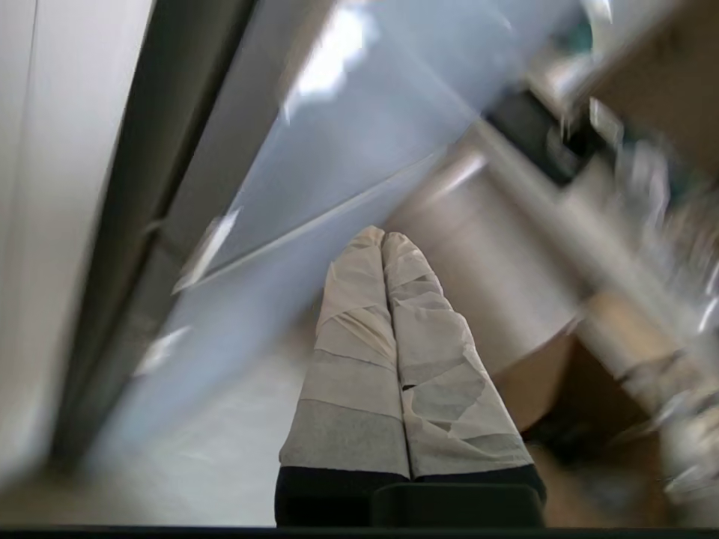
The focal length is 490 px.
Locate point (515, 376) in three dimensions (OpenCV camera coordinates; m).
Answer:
(0.539, 0.374, 1.710)

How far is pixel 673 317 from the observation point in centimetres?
84.3

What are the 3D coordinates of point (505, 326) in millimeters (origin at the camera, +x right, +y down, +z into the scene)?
(594, 235, 2023)

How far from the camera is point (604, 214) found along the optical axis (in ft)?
3.128

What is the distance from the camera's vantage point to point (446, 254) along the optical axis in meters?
2.110

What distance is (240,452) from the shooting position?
3.753ft

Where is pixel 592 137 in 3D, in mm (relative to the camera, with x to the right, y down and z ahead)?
(435, -248, 932)

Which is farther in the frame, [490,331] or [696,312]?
[490,331]

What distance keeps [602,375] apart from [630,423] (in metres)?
0.199

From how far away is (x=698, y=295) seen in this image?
2.813ft

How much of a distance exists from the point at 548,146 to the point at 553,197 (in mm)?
145

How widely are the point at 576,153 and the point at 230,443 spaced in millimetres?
987

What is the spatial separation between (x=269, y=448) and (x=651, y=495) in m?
1.093

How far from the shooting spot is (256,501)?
1.102 m

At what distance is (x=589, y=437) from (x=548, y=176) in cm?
117.3

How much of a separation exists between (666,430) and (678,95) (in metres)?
1.660

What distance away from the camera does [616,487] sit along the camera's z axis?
1.295 m

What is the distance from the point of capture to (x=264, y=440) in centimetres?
118.9

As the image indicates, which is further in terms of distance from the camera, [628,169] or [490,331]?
[490,331]

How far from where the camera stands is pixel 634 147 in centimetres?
103.4
